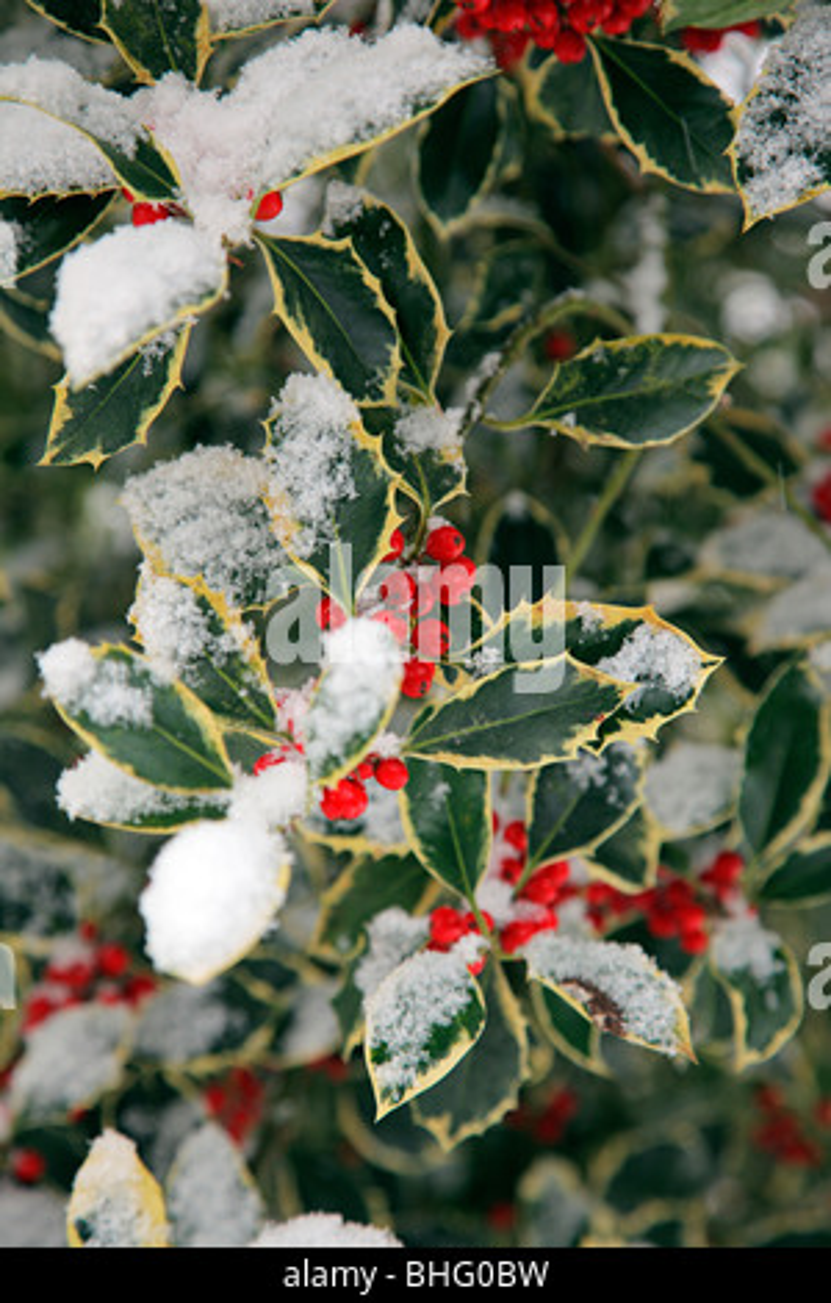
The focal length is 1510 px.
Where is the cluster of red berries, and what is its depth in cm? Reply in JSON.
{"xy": [416, 602], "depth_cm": 36.4}
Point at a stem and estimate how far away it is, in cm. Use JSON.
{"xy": [602, 508], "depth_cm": 46.8}
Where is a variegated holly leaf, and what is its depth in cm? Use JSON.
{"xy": [632, 392], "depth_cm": 39.2}
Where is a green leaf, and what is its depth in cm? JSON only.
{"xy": [519, 716], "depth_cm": 35.0}
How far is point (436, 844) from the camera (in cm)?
38.9
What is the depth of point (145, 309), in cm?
30.9
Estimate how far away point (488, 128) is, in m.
0.448
